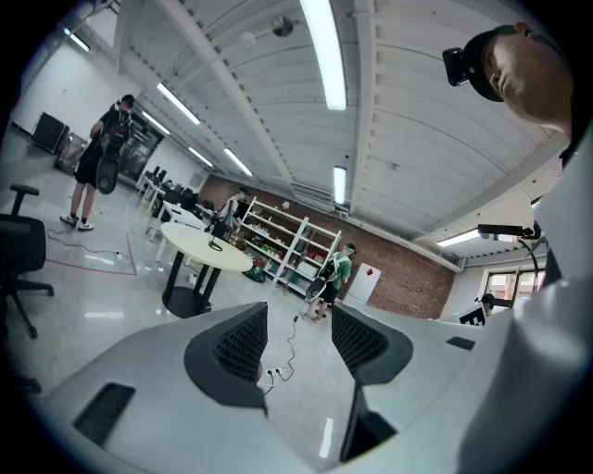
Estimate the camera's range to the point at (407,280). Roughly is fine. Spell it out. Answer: Three hundred nine centimetres.
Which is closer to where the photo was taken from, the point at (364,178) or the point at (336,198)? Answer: The point at (364,178).
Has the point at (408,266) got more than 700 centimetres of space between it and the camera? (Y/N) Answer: N.
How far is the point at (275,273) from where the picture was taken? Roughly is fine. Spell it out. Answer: Three hundred sixty-eight centimetres.
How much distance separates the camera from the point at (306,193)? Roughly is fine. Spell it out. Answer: Three hundred seventy-three centimetres.
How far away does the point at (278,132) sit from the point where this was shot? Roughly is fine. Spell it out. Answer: Two hundred twenty-three centimetres.
